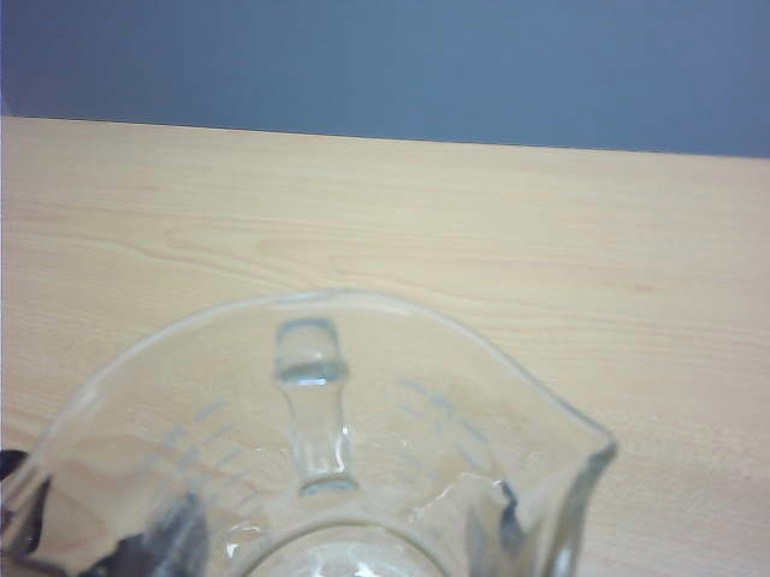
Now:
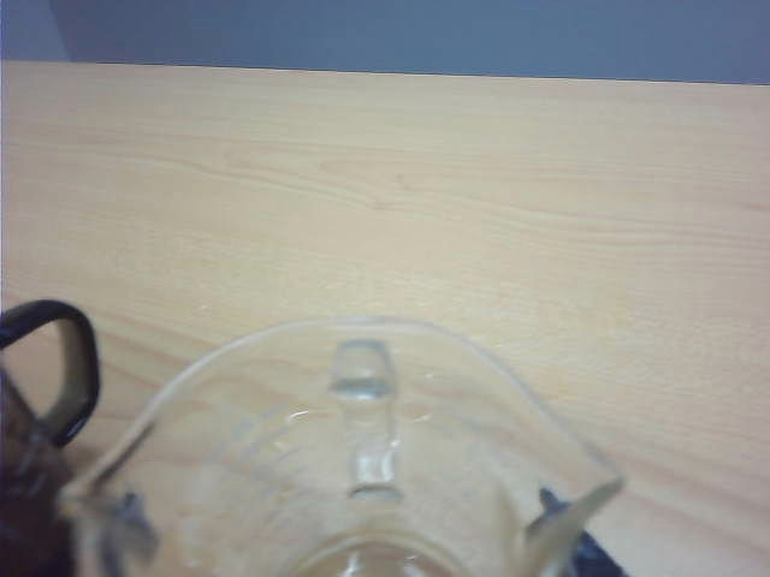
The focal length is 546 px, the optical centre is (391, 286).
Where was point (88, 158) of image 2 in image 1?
[30, 238]
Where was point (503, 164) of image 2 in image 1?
[427, 242]
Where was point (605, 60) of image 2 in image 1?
[521, 128]
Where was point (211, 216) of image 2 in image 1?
[154, 307]
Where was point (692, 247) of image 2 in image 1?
[582, 332]
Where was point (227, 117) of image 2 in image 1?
[169, 187]
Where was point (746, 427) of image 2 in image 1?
[610, 515]
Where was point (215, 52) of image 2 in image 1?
[155, 111]
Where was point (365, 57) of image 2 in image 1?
[302, 119]
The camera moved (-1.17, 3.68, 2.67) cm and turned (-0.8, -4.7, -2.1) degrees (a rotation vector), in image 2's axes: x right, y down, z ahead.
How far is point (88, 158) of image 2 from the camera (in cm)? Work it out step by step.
Same point in image 1: (30, 238)
Lens distortion: small
Without the rotation = (30, 238) rotated by (0.8, 4.7, 2.1) degrees = (93, 221)
Parallax in y = 221 - 158 = 63 px
Pixels from centre = 221 - 286 = -65 px
Depth = (focal length * move down - pixels from centre * move ahead) / parallax = (546 * 3.68 - (-65) * 2.67) / 63 = (2009.28 - (-173.55)) / 63 = 2182.83 / 63 = 34.6 cm
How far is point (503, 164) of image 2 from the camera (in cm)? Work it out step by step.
Same point in image 1: (427, 242)
Lens distortion: small
Without the rotation = (427, 242) rotated by (0.8, 4.7, 2.1) degrees = (474, 236)
Parallax in y = 236 - 164 = 72 px
Pixels from centre = 236 - 286 = -50 px
Depth = (focal length * move down - pixels from centre * move ahead) / parallax = (546 * 3.68 - (-50) * 2.67) / 72 = (2009.28 - (-133.5)) / 72 = 2142.78 / 72 = 29.8 cm
